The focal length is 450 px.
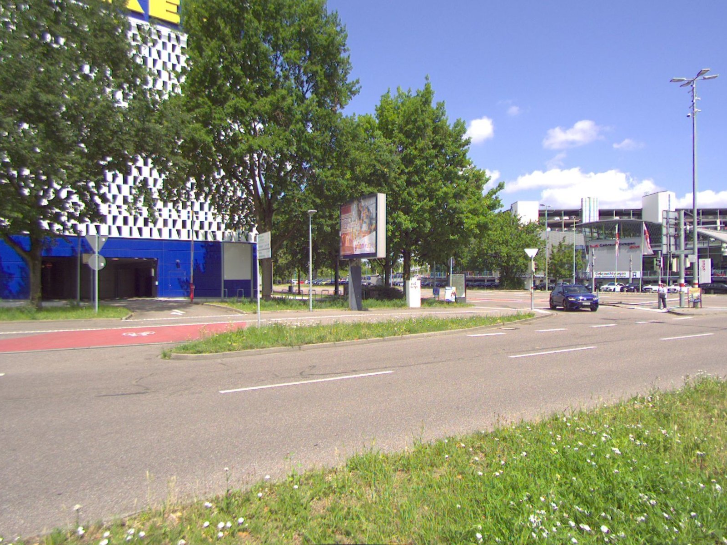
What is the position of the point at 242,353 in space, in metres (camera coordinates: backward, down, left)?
(-9.90, 1.72, 2.70)

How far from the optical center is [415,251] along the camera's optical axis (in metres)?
34.8

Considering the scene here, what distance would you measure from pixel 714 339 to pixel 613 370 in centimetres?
605

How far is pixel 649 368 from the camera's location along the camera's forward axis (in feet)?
24.6

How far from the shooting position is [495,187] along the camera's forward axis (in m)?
35.7

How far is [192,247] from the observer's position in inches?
1453

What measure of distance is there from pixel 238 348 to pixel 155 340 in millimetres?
3510

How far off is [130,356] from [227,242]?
23116 millimetres

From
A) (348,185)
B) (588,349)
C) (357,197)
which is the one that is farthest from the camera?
(348,185)

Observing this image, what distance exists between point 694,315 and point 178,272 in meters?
33.7

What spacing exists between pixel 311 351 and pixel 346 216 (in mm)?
13620

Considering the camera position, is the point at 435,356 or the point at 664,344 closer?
the point at 435,356

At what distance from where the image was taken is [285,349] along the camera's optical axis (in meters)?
10.1

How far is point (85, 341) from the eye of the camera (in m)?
11.6

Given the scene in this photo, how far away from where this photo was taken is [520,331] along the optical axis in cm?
1337

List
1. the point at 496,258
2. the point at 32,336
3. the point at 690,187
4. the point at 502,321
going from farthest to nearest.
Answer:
the point at 496,258
the point at 690,187
the point at 502,321
the point at 32,336

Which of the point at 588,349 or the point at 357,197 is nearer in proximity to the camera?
the point at 588,349

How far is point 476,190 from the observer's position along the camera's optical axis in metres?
34.1

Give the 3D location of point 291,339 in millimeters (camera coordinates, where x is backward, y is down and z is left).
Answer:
(-10825, 1558, 1762)

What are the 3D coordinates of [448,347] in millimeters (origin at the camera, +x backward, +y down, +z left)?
(-10269, 1648, -1942)

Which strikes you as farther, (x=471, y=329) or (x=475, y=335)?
(x=471, y=329)

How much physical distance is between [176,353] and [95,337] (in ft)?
14.0

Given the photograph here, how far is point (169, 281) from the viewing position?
117 ft
